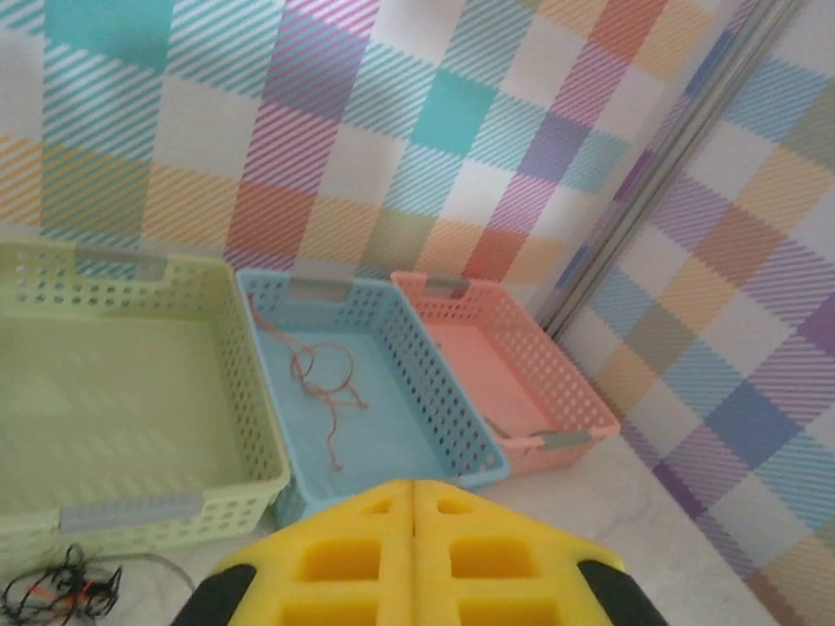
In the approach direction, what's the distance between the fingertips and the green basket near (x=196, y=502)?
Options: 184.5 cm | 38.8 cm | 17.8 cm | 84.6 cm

17.8 cm

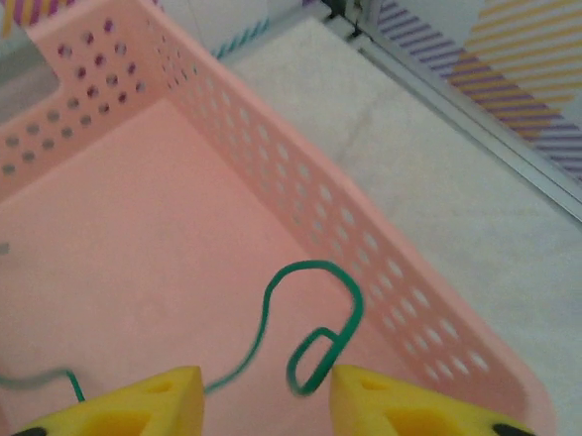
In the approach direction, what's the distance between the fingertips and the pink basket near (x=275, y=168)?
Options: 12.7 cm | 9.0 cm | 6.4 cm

12.7 cm

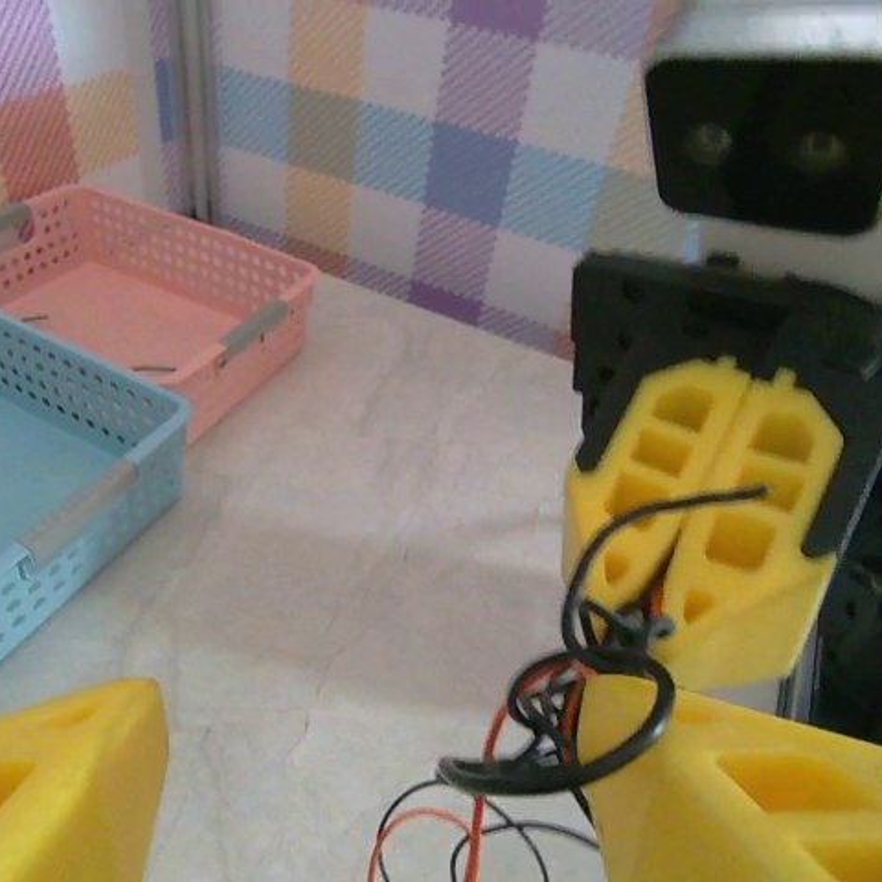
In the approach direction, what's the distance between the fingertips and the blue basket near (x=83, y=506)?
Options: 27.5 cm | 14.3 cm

27.5 cm

